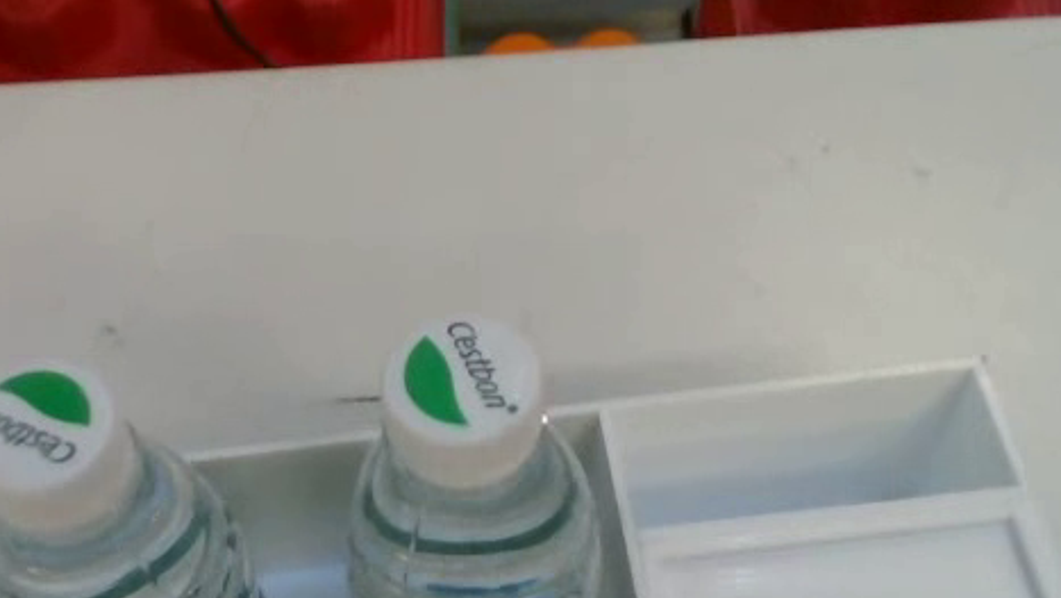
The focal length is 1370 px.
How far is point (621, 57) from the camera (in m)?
0.564
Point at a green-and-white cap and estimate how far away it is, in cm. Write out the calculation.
Position in the image: (460, 383)
Opposite edges: (464, 317), (464, 487)
Apparent size = 487 - 317 = 170 px
Physical size ≈ 3.4 cm
Depth = focal length × physical size / apparent size = 1370 × 3.4 / 170 = 27.4 cm
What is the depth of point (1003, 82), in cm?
53.9
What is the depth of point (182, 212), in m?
0.545
